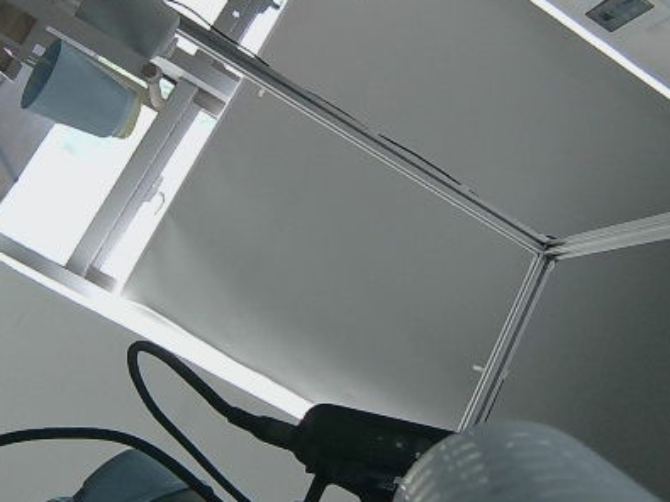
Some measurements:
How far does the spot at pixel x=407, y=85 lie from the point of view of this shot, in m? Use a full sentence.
Looking through the camera, the spot at pixel x=407, y=85 is about 2.826 m away.
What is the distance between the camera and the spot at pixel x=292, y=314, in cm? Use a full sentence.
The camera is separated from the spot at pixel x=292, y=314 by 261.0 cm.
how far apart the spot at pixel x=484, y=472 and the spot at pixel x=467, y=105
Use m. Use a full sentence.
The straight-line distance between the spot at pixel x=484, y=472 and the spot at pixel x=467, y=105 is 2.802 m.
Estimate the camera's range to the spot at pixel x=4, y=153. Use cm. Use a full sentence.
The z-distance from the camera to the spot at pixel x=4, y=153 is 113.3 cm.
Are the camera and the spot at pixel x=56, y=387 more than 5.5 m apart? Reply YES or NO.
NO
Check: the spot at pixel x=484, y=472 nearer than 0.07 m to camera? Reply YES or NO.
NO
